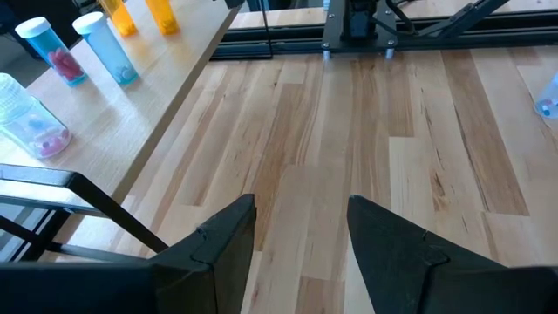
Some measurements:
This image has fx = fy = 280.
(1) If the arm adds an item to the right end of the row formed by the yellow bottle at x=125, y=20 and the white cap at x=36, y=25, which one does it go next to, the yellow bottle at x=125, y=20 or the white cap at x=36, y=25?
a. the white cap
b. the yellow bottle
Solution: b
(2) If I'm facing the camera, should I look to my left or right of the yellow bottle at x=125, y=20 to find the white cap at x=36, y=25?
a. right
b. left
Solution: a
